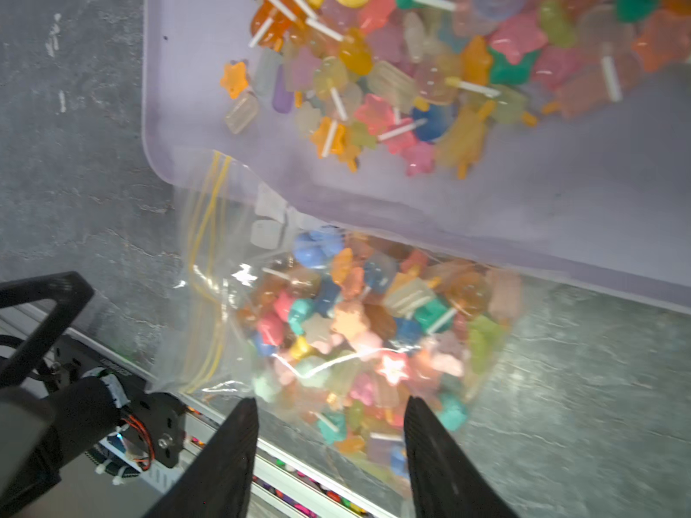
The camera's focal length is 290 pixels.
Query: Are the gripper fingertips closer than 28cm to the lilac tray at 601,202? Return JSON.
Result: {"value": true}
